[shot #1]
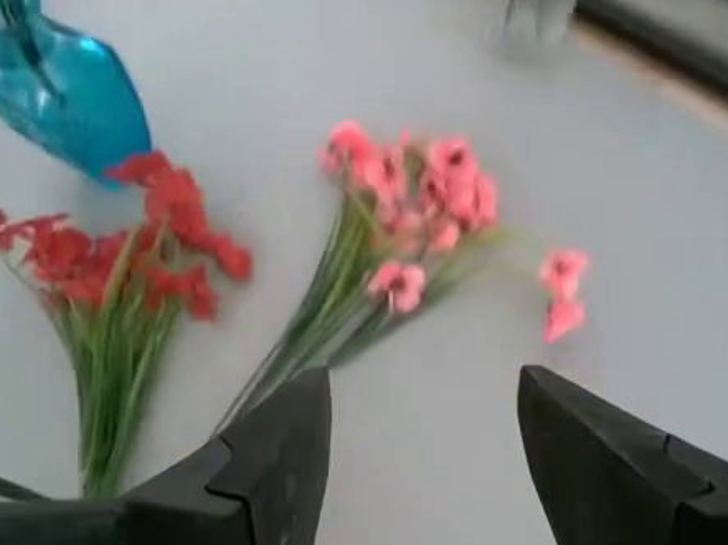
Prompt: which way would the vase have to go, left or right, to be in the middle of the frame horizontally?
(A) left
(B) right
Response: B

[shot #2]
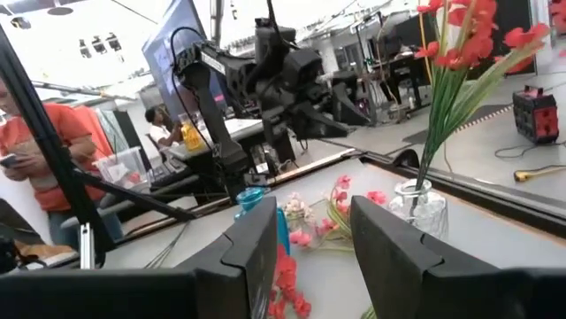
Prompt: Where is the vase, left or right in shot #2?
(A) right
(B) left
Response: A

